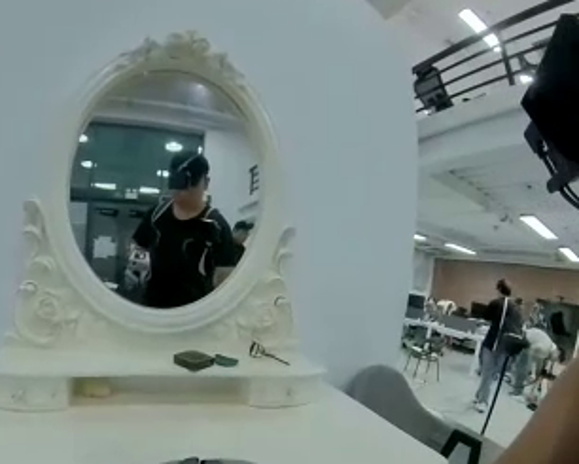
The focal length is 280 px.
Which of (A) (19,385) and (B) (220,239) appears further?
(B) (220,239)

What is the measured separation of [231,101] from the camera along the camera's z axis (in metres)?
0.715

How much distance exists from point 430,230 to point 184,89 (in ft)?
18.434

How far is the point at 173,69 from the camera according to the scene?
0.641m

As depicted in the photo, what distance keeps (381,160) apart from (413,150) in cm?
20.0

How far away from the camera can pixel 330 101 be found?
0.883 metres

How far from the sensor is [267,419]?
50.2 cm

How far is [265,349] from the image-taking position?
2.163ft

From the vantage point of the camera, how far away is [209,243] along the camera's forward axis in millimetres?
673

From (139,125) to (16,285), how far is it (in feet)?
1.506

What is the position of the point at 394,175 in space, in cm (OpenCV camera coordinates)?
(34.6, -19.3, 101.4)

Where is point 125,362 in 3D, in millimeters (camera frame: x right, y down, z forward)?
(-310, 244, 449)

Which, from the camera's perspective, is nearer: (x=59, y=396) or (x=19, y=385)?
(x=19, y=385)

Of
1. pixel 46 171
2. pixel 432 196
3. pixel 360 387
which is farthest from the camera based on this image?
pixel 432 196

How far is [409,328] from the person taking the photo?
5.926 metres

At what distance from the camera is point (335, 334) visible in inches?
32.57

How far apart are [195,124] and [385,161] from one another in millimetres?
604

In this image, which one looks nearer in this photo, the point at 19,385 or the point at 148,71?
the point at 19,385

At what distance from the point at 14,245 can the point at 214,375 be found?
0.521 meters

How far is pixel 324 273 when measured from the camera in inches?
32.07

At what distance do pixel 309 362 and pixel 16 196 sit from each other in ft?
2.565

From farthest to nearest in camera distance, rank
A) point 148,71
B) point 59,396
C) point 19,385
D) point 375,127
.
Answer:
1. point 375,127
2. point 148,71
3. point 59,396
4. point 19,385

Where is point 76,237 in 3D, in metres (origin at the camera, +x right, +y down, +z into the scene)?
(-0.446, -0.014, 0.512)
